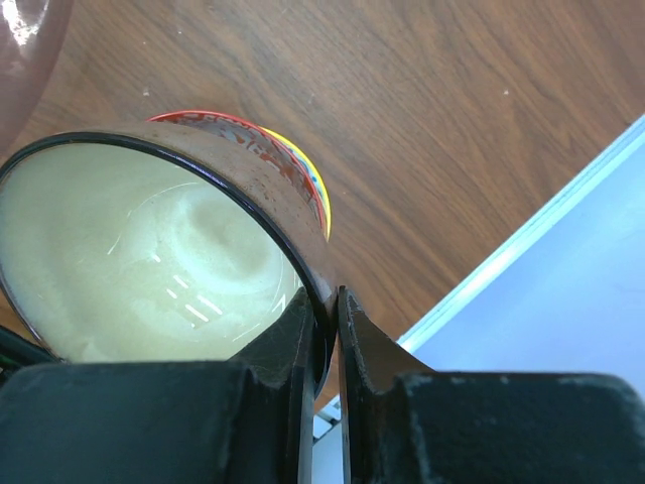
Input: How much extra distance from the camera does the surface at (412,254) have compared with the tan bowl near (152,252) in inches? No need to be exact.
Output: The surface at (412,254) sits 6 in further back.
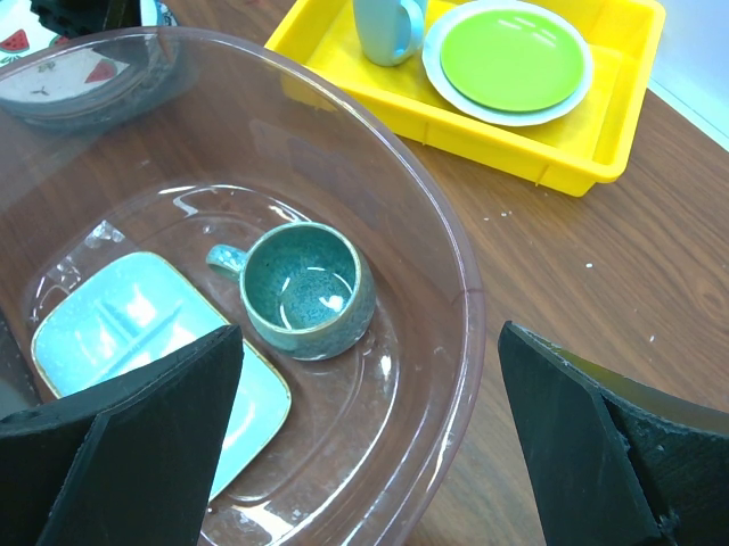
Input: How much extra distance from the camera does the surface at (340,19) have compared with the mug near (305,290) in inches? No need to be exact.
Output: The surface at (340,19) sits 6 in further back.
